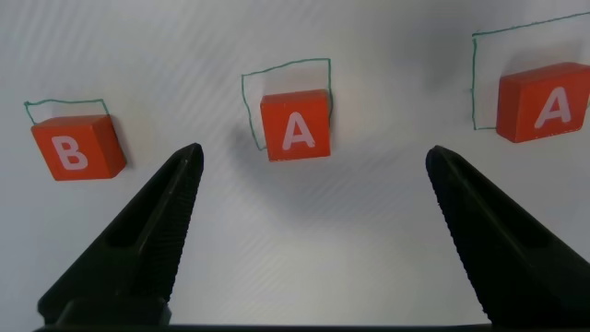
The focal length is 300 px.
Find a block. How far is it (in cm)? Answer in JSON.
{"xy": [295, 125], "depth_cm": 13.4}
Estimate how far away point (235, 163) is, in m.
0.160
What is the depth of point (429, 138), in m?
0.153
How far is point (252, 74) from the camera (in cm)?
13.9
